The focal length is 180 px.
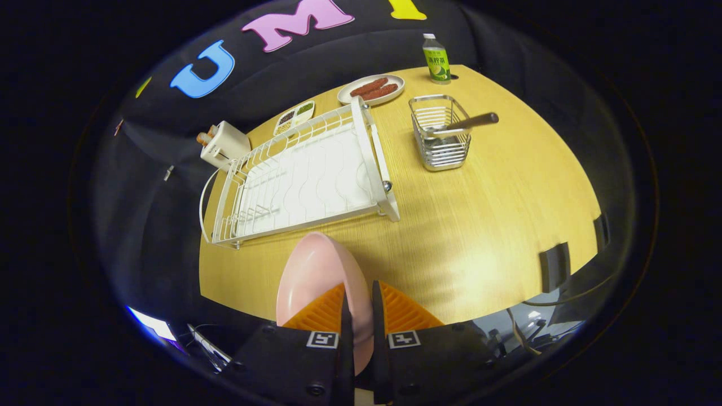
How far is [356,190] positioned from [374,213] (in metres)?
0.055

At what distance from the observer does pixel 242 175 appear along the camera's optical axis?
46.9 centimetres

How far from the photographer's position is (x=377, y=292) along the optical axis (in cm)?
12.3

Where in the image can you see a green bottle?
(436, 58)

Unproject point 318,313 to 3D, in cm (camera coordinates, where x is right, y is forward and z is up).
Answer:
(-2.8, 9.4, -7.2)

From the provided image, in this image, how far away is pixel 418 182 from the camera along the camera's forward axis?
0.935ft

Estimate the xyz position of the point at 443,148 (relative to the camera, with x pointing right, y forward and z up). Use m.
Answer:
(0.112, 0.235, 0.102)

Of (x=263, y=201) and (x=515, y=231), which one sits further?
(x=263, y=201)

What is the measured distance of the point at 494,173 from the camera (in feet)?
0.800

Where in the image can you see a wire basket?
(441, 133)

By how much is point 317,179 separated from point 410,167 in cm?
17.8

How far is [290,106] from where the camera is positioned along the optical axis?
61.4 cm

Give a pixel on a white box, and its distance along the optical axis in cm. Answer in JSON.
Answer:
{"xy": [224, 145], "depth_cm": 40.2}

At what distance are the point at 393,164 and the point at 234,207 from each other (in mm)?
440

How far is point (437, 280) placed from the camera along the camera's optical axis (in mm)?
221

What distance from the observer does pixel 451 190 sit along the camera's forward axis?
0.857 feet

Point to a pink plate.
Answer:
(316, 276)

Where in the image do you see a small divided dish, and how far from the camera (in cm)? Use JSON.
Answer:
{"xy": [294, 117], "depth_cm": 49.0}

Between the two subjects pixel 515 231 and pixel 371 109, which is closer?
pixel 515 231

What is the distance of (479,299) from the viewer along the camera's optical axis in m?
0.188

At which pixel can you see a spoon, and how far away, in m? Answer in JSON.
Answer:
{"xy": [465, 123], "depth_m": 0.171}

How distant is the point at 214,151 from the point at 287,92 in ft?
1.318

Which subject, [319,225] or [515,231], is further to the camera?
[319,225]
